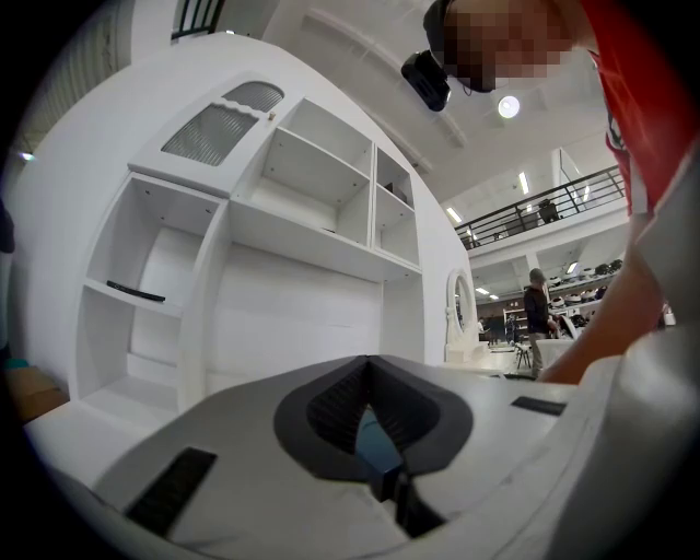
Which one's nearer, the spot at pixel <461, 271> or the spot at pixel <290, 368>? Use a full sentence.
Of the two, the spot at pixel <461, 271> and the spot at pixel <290, 368>, the one nearest the camera is the spot at pixel <290, 368>.
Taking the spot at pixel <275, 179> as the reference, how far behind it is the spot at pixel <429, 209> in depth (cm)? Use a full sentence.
The depth of the spot at pixel <429, 209> exceeds that of the spot at pixel <275, 179> by 83.1 cm.
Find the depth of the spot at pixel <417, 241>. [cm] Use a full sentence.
Seen from the camera, the spot at pixel <417, 241> lies at a depth of 68.2 cm.
